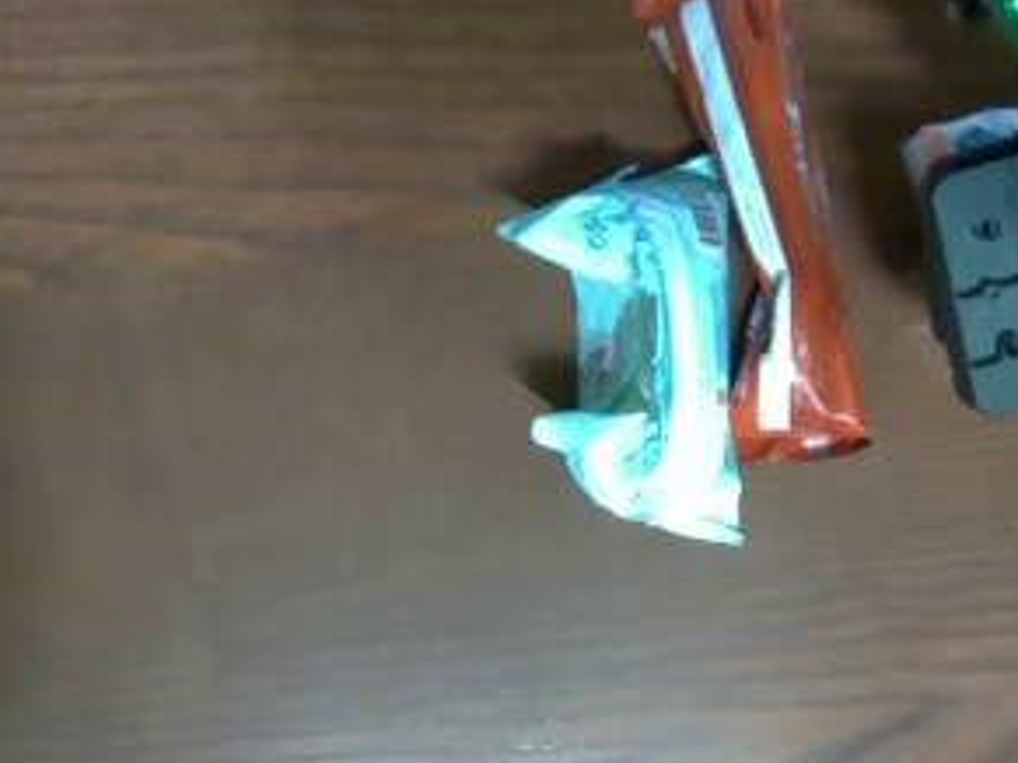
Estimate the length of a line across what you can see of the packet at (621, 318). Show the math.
Real size ≈ 10.4 cm
Edge pixels: (612, 178), (635, 520)
Size in the image = √((635 - 612)² + (520 - 178)²) = 343 px
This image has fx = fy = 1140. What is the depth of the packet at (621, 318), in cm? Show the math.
Distance from the camera = focal length · real size / size in the image = 1140 · 10.4 / 343 = 34.6 cm
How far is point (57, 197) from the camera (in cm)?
36.5
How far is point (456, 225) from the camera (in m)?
0.377
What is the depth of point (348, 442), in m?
0.374
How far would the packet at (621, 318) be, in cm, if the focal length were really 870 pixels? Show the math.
Distance from the camera = focal length · real size / size in the image = 870 · 10.4 / 343 = 26.4 cm
